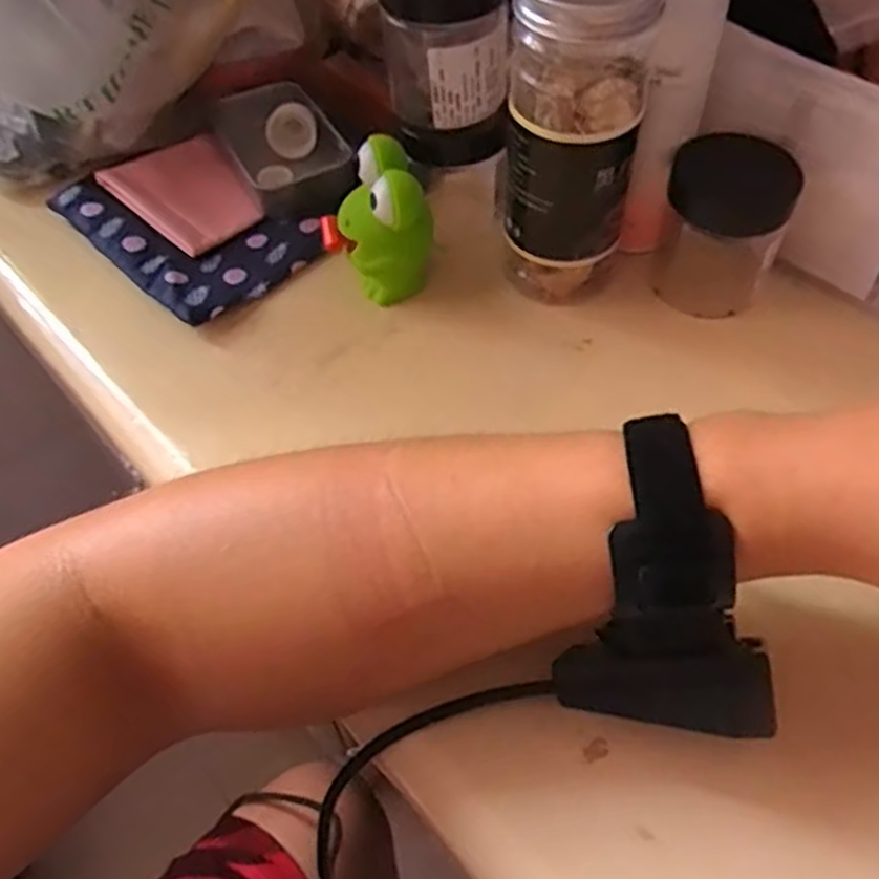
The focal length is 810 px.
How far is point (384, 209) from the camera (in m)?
0.385
